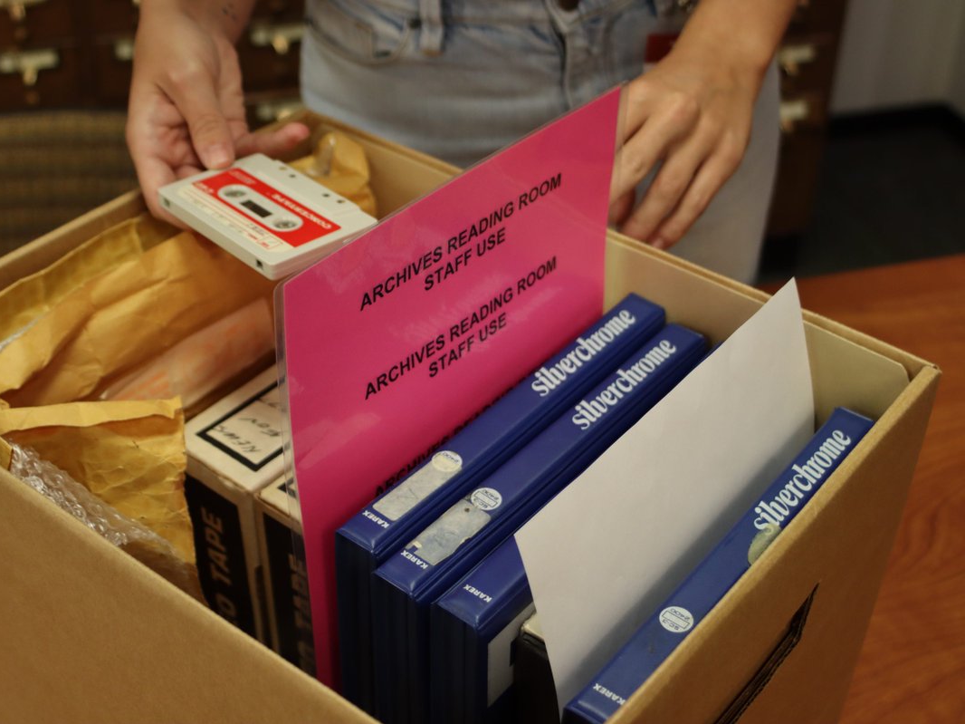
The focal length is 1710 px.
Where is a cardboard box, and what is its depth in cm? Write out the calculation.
Location: (234, 496)
Opposite edges: (230, 620), (244, 382)
Span in the image = √((244 − 230)² + (620 − 382)²) = 238 px
True span ≈ 11.7 cm
Distance from the camera = focal length × true span / span in the image = 1710 × 11.7 / 238 = 84.1 cm
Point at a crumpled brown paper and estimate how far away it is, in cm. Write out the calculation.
Location: (81, 359)
Opposite edges: (74, 476), (129, 222)
Span in the image = √((129 − 74)² + (476 − 222)²) = 260 px
True span ≈ 12.8 cm
Distance from the camera = focal length × true span / span in the image = 1710 × 12.8 / 260 = 84.2 cm
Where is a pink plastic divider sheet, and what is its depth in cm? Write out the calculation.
Location: (438, 325)
Opposite edges: (317, 664), (612, 94)
Span in the image = √((612 − 317)² + (664 − 94)²) = 642 px
True span ≈ 28.9 cm
Distance from the camera = focal length × true span / span in the image = 1710 × 28.9 / 642 = 77.0 cm
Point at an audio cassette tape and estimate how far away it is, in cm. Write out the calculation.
Location: (264, 214)
Opposite edges: (157, 192), (373, 223)
Span in the image = √((373 − 157)² + (223 − 192)²) = 218 px
True span ≈ 11.0 cm
Distance from the camera = focal length × true span / span in the image = 1710 × 11.0 / 218 = 86.3 cm
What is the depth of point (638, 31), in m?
1.083
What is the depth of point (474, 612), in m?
0.697
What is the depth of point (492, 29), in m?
1.084
